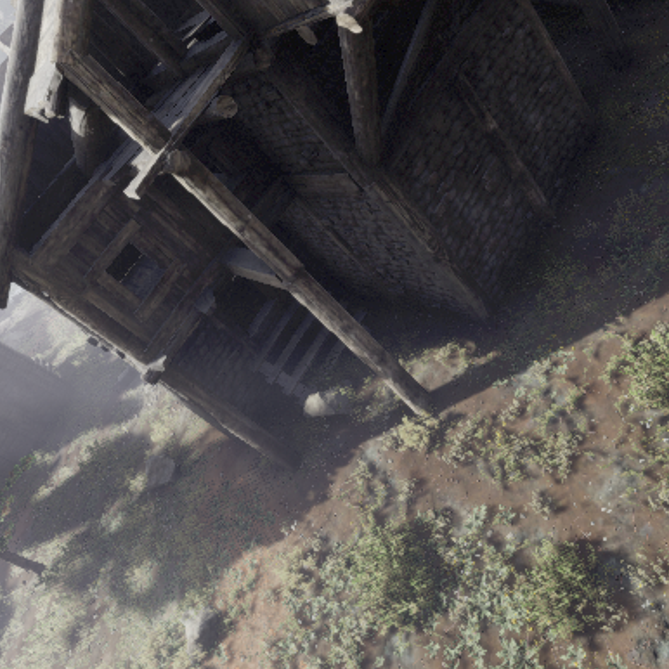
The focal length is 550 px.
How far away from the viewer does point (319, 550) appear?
11.4 metres

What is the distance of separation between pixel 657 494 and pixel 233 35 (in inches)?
345

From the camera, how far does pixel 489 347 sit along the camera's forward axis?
1151 cm

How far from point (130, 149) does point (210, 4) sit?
2675 millimetres

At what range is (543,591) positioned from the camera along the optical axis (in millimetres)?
8142

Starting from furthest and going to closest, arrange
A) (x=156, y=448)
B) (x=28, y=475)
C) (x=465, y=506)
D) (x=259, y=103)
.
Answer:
(x=28, y=475) > (x=156, y=448) > (x=465, y=506) > (x=259, y=103)

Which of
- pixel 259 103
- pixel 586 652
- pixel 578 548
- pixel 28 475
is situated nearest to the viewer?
pixel 586 652

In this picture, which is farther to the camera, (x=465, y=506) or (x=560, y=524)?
(x=465, y=506)

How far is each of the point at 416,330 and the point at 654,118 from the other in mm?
6736

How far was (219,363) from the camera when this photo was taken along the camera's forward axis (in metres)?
13.8

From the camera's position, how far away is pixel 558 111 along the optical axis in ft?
38.7

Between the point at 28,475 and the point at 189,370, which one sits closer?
the point at 189,370

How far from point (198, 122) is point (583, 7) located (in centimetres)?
989

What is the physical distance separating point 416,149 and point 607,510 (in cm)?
638

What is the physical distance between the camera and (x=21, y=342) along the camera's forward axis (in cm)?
3328

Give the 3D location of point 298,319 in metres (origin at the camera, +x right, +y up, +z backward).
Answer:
(-1.01, 0.45, -14.96)

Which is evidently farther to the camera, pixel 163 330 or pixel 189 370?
pixel 189 370

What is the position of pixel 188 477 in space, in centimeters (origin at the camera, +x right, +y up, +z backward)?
(-410, -387, -1553)

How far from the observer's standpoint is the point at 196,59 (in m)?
8.89

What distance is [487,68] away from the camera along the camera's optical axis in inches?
407

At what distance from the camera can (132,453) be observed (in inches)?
714

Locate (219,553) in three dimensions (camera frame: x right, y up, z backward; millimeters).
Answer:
(-2661, -4878, -12956)

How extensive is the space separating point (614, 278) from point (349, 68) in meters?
6.36
